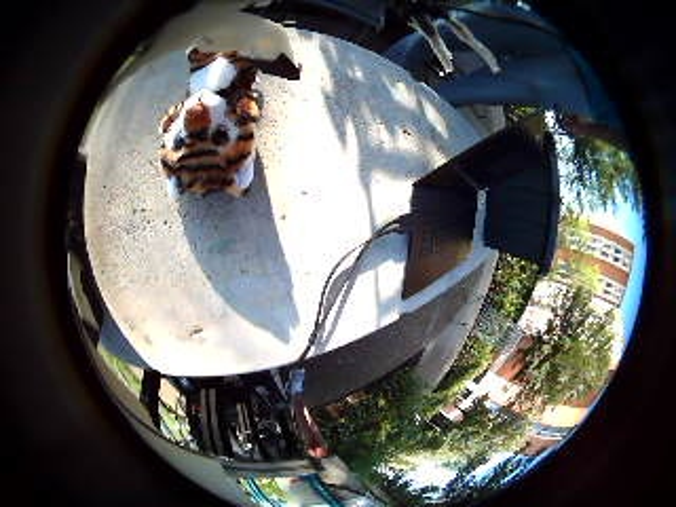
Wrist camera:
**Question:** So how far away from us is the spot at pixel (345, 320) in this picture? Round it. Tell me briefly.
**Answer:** Looks like 27 centimetres.

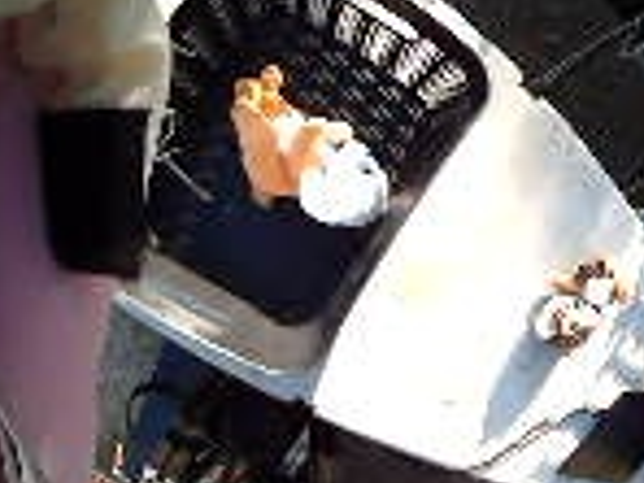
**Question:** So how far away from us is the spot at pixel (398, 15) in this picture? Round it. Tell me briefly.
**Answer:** Looks like 28 centimetres.

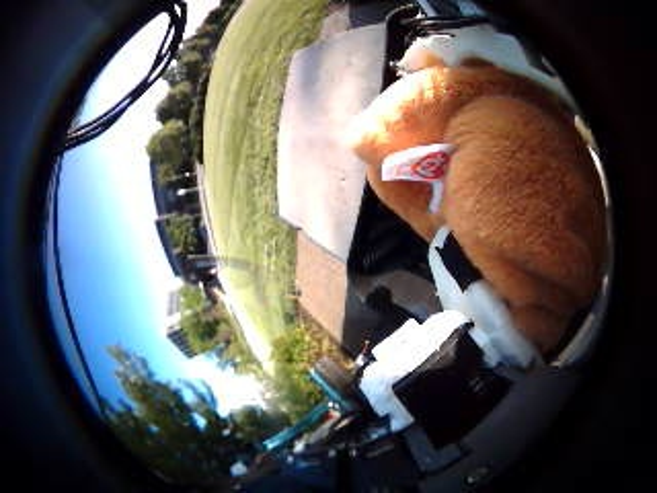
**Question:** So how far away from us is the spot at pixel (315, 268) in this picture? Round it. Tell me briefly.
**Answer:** Looks like 151 centimetres.

